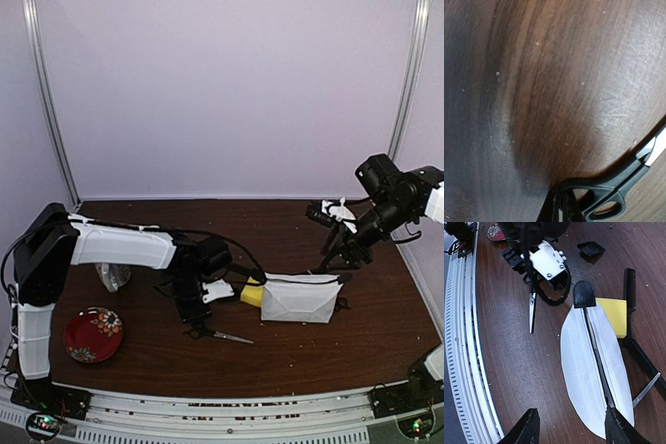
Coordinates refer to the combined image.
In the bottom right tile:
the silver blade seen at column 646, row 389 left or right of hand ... right
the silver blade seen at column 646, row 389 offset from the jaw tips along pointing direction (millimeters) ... 136
